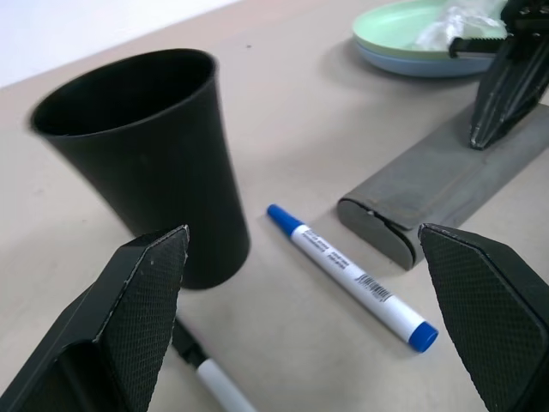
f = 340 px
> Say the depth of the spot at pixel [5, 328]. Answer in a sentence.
Looking through the camera, the spot at pixel [5, 328] is about 0.204 meters away.
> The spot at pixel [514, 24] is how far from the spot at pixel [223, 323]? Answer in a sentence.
The segment joining the spot at pixel [223, 323] and the spot at pixel [514, 24] has a length of 0.256 meters.
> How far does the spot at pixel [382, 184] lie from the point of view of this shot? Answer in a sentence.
In camera coordinates, the spot at pixel [382, 184] has a depth of 0.207 meters.
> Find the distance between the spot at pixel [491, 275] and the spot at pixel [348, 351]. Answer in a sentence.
From the spot at pixel [491, 275] to the spot at pixel [348, 351] it is 0.112 meters.
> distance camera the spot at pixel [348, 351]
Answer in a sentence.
The estimated depth of the spot at pixel [348, 351] from the camera is 0.166 meters.
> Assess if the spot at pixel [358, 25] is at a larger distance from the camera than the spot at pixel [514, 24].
Yes
